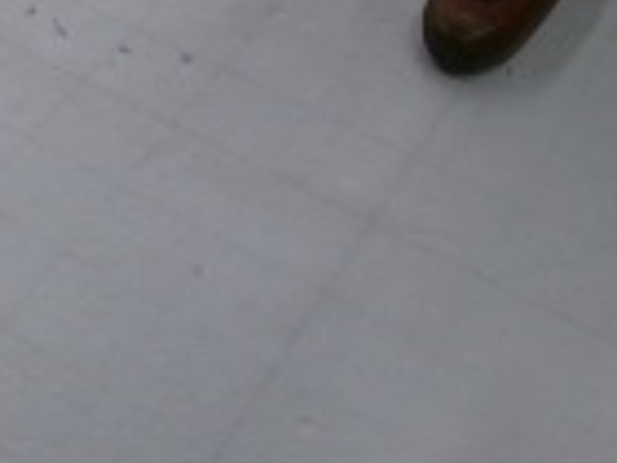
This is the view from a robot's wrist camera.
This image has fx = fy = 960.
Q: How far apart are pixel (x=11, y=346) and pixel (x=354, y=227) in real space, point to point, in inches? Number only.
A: 2.8
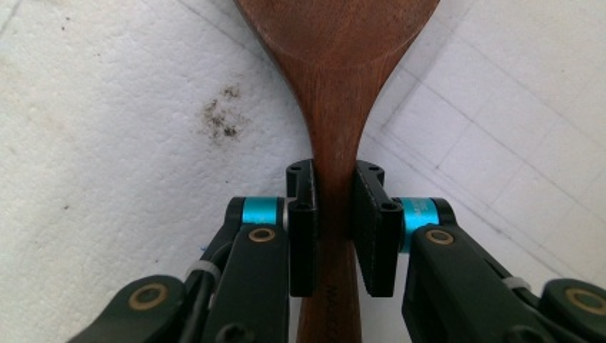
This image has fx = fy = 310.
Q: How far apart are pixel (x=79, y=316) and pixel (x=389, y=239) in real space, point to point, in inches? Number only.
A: 4.7
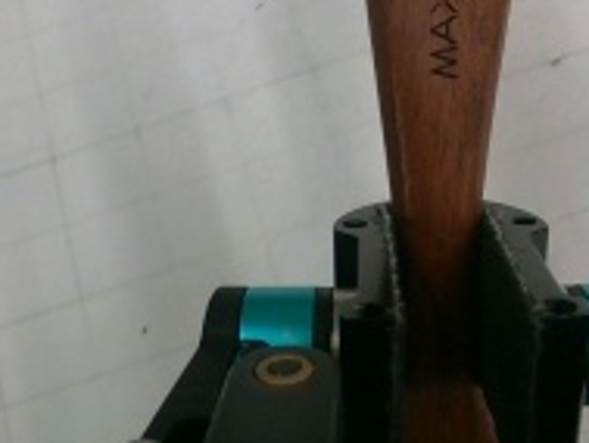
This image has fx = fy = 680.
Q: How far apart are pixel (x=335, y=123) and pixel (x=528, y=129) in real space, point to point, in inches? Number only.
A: 1.9
